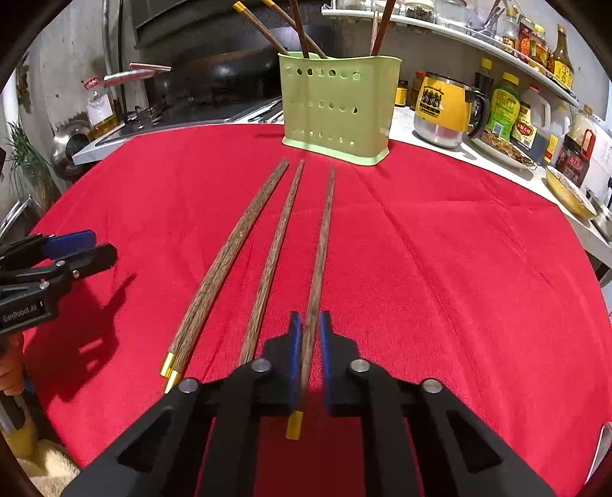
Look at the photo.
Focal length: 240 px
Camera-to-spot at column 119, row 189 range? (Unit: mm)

about 252 mm

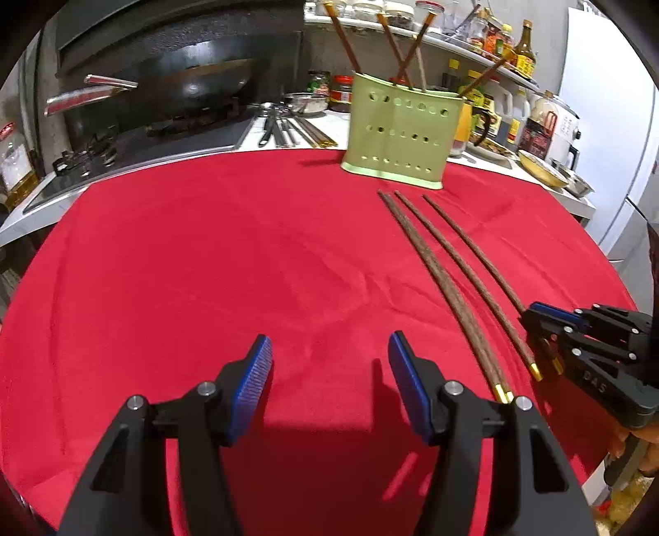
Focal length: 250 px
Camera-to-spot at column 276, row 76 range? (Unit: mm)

about 562 mm

